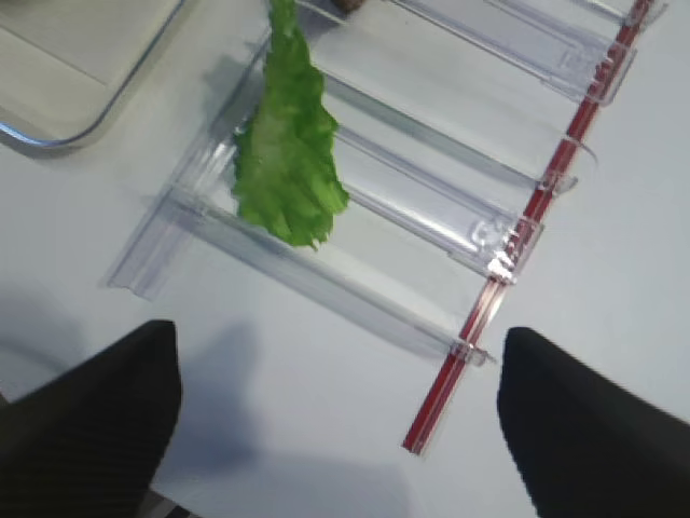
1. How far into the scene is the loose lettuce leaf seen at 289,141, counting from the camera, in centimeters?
About 21.9 cm
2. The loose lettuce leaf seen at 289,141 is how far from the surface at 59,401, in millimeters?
About 154 mm
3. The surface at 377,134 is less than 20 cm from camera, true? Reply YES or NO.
NO
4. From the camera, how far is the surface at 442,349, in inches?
About 11.0 in
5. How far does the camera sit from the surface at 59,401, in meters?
About 0.081 m
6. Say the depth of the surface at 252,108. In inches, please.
About 11.7 in
